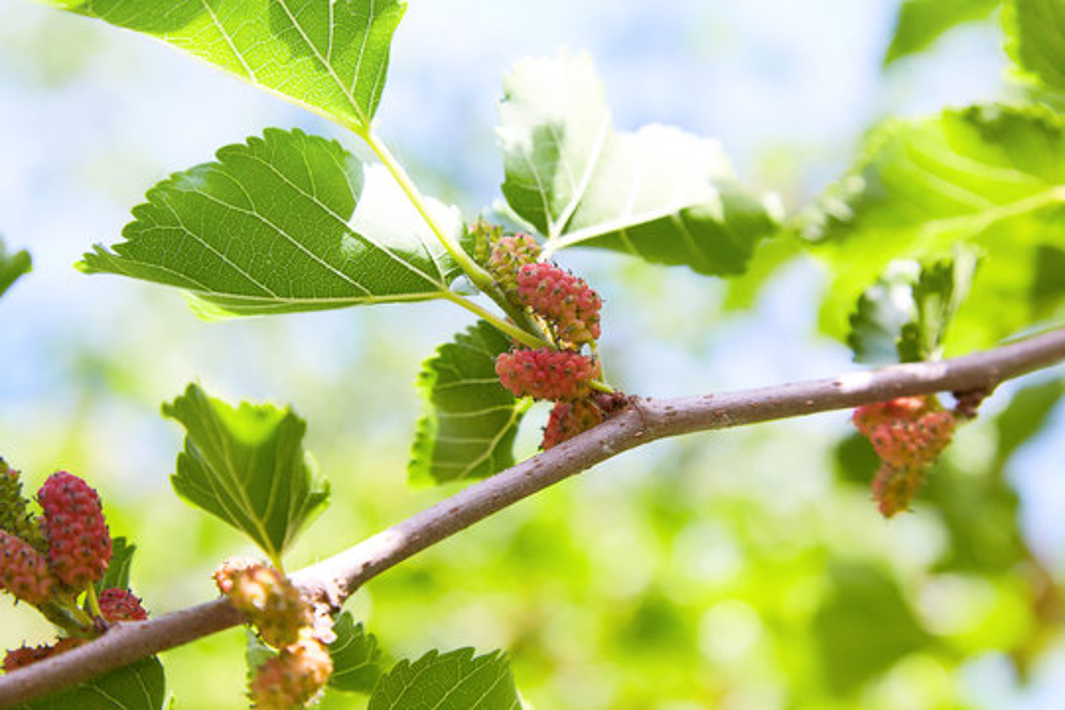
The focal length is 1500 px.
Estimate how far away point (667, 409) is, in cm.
24.8
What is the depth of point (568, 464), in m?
0.24
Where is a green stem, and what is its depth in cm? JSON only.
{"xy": [425, 212], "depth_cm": 25.3}
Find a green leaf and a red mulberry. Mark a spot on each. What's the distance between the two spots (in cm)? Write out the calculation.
Green leaf: pixel (283, 231), depth: about 25.0 cm
Red mulberry: pixel (73, 531), depth: about 23.0 cm
Offset in the image plane: about 5.6 cm
Depth offset = 25.0 - 23.0 = 2.0 cm
Distance = sqrt(offset in the image plane^2 + depth offset^2) = sqrt(5.6^2 + 2.0^2) = 5.9 cm
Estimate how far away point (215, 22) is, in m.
0.24
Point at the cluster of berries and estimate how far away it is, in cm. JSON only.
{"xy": [557, 322], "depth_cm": 25.2}
